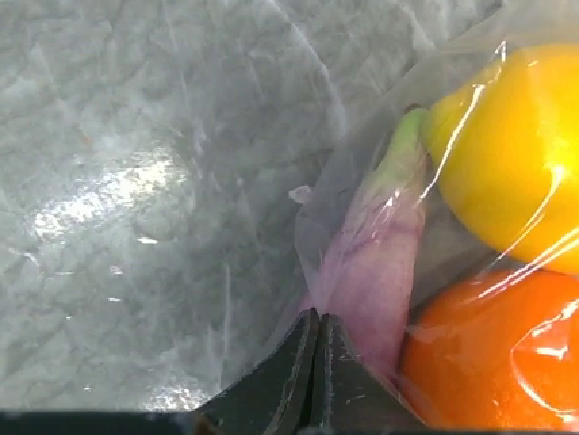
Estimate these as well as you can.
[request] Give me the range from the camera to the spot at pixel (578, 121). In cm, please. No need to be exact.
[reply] 13cm
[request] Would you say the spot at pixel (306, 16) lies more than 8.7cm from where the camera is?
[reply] yes
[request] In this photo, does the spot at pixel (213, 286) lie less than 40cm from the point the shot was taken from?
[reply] yes
